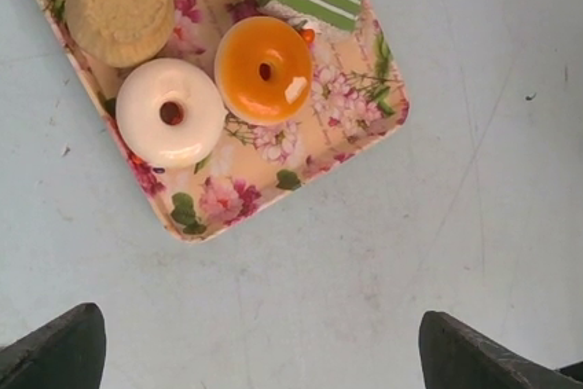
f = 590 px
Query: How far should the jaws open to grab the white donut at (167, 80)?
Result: 6.7 cm
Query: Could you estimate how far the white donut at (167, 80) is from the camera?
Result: 36.8 cm
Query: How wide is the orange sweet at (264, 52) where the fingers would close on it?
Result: 6.5 cm
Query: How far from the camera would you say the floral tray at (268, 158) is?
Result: 42.9 cm
